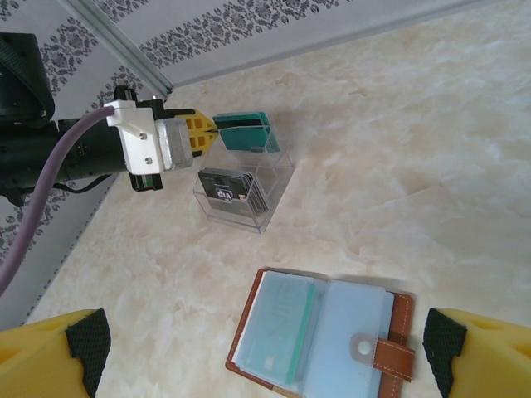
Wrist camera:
By how much should the gripper move forward to bring its tips level with the strap at <15, 64>? Round it.
Answer: 19cm
left or right of the jaws: the strap at <15, 64>
Answer: left
How big a vertical shift, in the tool frame, aims the gripper at the strap at <15, 64>? Round it.
Answer: up: 6cm
